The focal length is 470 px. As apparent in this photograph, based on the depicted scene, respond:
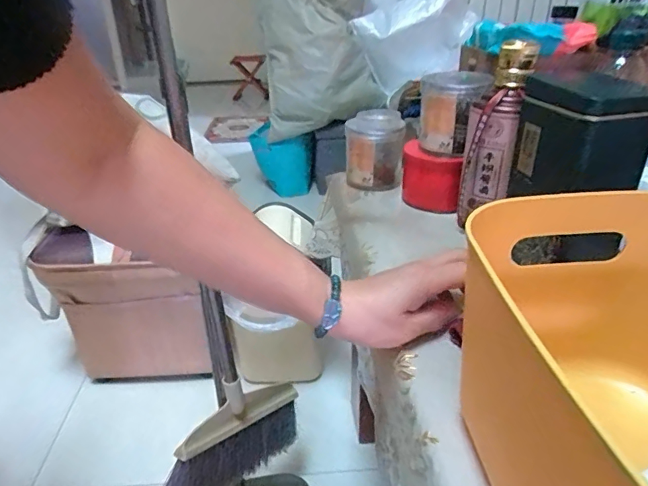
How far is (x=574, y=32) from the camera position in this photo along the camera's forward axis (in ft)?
1.840

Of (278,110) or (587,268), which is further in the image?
(278,110)

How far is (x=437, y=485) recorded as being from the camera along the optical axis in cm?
29.1

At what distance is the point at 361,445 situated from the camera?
90.0 centimetres

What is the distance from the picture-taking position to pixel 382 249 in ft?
1.727

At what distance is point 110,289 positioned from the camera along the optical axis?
89.1 cm

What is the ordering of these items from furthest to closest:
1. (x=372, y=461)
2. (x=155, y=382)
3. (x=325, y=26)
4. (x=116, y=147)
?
(x=325, y=26)
(x=155, y=382)
(x=372, y=461)
(x=116, y=147)

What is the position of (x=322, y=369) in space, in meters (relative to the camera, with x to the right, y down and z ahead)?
(-0.004, 0.290, 1.073)

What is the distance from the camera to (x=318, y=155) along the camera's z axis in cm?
204.2

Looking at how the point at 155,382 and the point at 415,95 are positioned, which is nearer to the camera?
the point at 155,382

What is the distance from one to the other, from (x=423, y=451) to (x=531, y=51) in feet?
1.262

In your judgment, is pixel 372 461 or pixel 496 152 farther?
pixel 372 461

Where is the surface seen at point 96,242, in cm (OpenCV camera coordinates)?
(-43.3, -0.2, 86.9)

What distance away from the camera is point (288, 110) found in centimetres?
188.2

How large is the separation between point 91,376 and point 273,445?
541 millimetres

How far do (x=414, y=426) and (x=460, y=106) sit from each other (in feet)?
1.228

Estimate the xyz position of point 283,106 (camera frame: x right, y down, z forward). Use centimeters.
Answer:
(-16.6, -55.6, 190.1)

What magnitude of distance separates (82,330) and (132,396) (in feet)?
0.634

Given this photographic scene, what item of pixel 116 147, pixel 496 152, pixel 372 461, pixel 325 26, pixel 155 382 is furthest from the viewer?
pixel 325 26

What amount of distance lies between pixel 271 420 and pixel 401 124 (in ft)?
1.590

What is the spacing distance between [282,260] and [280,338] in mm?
769

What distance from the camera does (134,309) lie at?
926 millimetres

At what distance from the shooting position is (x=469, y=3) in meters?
2.273
